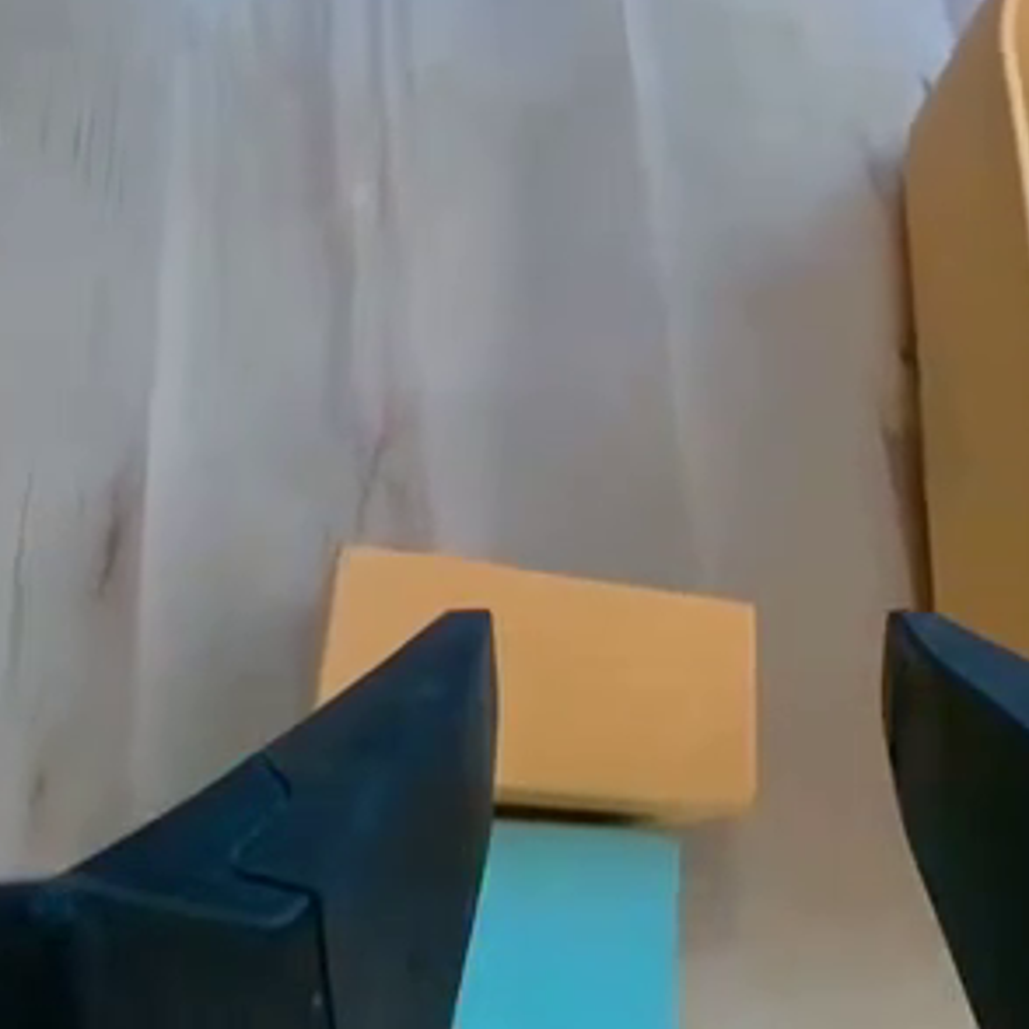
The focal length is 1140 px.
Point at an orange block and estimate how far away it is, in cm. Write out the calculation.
Location: (544, 687)
Opposite edges: (524, 812), (560, 577)
Apparent span = √((560 - 524)² + (812 - 577)²) = 238 px
True span ≈ 3.2 cm
Distance = focal length · true span / apparent span = 1140 · 3.2 / 238 = 15.3 cm
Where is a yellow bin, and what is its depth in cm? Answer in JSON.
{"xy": [995, 355], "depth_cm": 19.2}
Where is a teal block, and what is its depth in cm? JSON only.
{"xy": [568, 932], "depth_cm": 15.3}
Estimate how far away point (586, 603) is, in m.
0.158
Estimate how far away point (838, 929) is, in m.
0.182
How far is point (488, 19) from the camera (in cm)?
23.4
